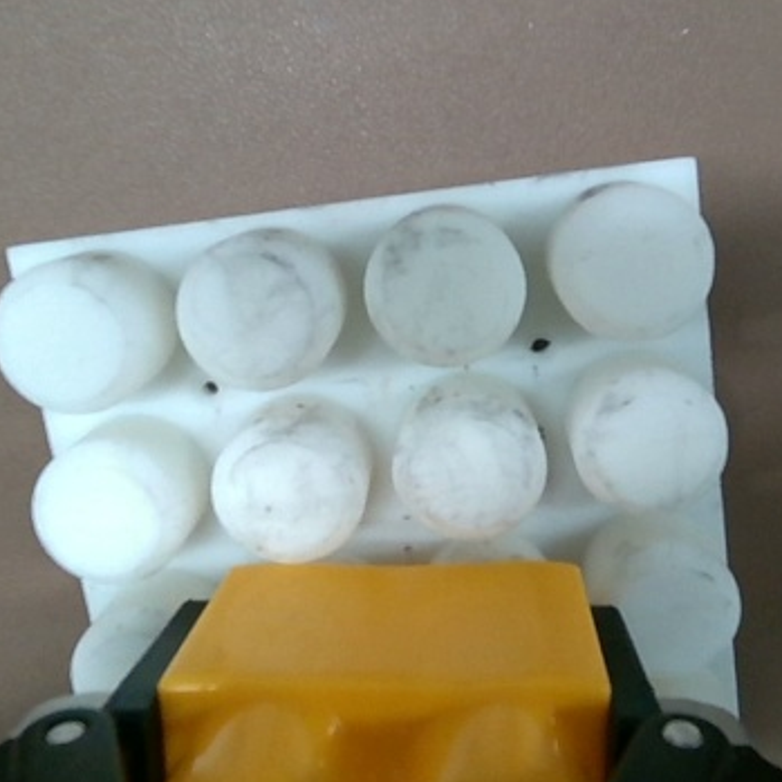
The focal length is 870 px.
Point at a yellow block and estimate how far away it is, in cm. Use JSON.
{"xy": [346, 702], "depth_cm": 11.6}
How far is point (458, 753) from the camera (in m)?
0.111
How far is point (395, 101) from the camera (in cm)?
15.9
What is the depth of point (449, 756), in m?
0.111
